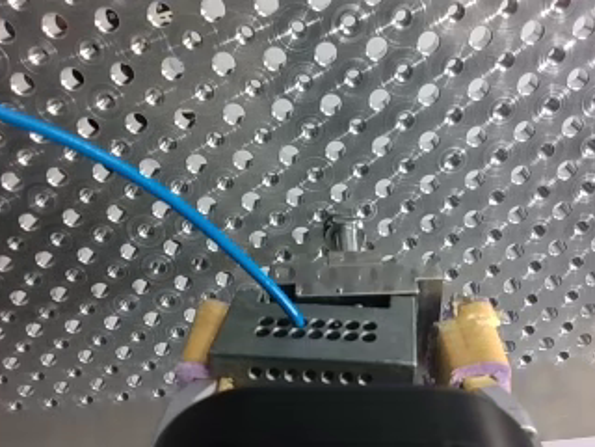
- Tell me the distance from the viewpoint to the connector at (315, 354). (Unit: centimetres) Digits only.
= 11
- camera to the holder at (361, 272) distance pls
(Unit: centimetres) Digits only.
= 12
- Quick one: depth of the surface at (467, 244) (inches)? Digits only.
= 10
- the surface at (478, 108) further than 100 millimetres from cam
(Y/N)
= Y
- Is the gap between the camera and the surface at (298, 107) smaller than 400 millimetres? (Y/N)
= Y
